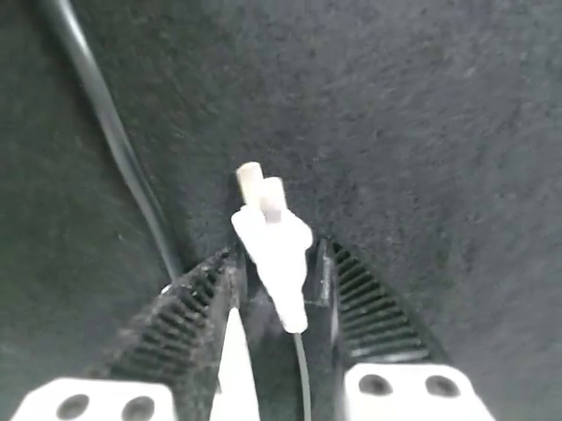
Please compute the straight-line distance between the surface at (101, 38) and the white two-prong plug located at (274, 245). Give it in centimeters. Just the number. 6.8
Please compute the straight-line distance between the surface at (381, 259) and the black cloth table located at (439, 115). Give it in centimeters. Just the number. 4.5
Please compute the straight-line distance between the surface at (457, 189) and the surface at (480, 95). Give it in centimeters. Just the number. 2.7
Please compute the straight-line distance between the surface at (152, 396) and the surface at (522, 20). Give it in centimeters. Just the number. 12.4
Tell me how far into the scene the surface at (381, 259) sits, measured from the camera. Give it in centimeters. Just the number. 12.2
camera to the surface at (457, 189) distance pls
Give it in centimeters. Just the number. 11.7
